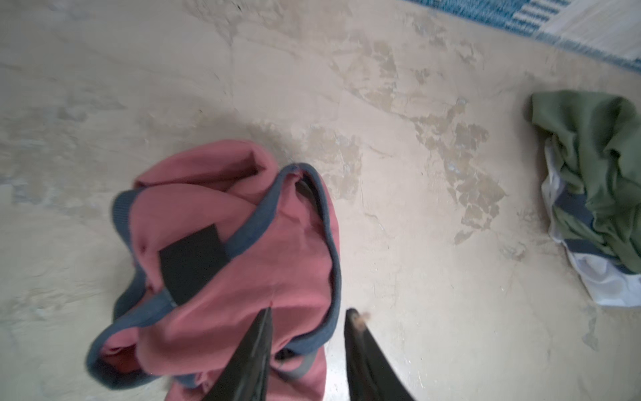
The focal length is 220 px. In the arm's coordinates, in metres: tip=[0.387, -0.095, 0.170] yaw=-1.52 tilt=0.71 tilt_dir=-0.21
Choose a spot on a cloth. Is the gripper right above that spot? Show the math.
Cloth: pixel (261, 270)
Where the gripper would land: (289, 299)
Error right in the image ≈ -0.018 m
Error up in the image ≈ 0.016 m
Image right, in the arm's axes = (cos(yaw), sin(yaw)) = (cos(-1.52), sin(-1.52)) = (0.051, -0.999)
Image up, in the arm's axes = (-sin(yaw), cos(yaw)) = (0.999, 0.051)
Move = error right * image right + error up * image up = -0.018 * (0.051, -0.999) + 0.016 * (0.999, 0.051) = (0.015, 0.019) m
New position = tip + move = (0.387, -0.095) + (0.015, 0.019) = (0.402, -0.076) m
Length of the move = sqrt(0.015^2 + 0.019^2) = 0.024 m
Lined up (within 0.02 m)? 0.024 >= 0.02, so no
